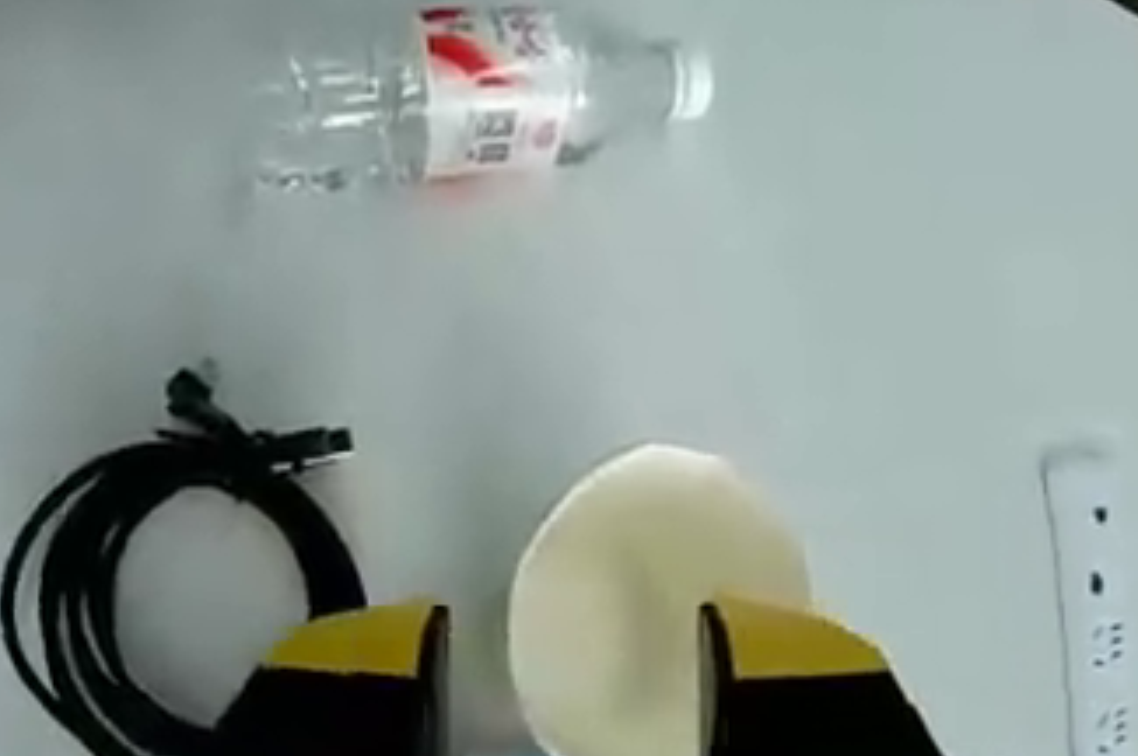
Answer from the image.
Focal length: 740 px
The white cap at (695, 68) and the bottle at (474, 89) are 9 cm apart.
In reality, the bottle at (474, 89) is 6 cm wide.
